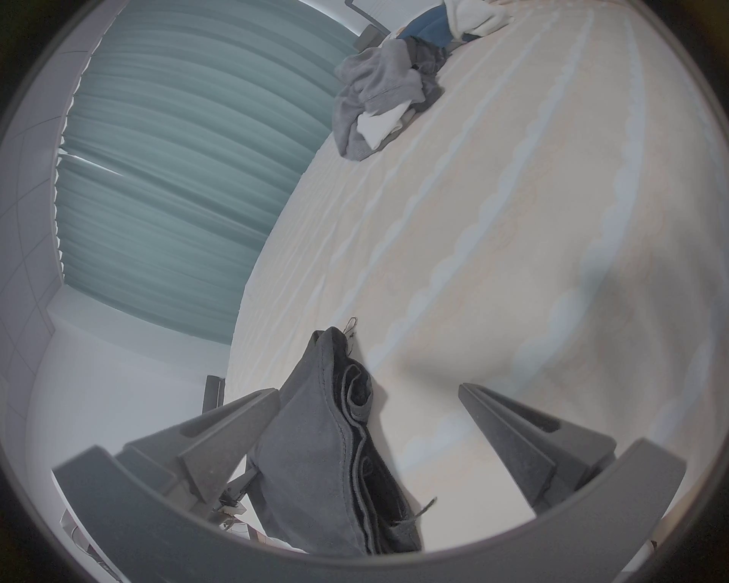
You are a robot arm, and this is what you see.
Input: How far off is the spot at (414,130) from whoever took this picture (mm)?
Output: Approx. 220 mm
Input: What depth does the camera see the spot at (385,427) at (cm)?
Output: Approx. 12.2 cm
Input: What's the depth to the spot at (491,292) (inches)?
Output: Approx. 3.9 in
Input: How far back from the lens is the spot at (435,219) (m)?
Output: Approx. 0.150 m
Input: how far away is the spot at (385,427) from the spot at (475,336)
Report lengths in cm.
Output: Approx. 8.9 cm
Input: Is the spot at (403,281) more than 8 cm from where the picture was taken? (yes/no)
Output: Yes
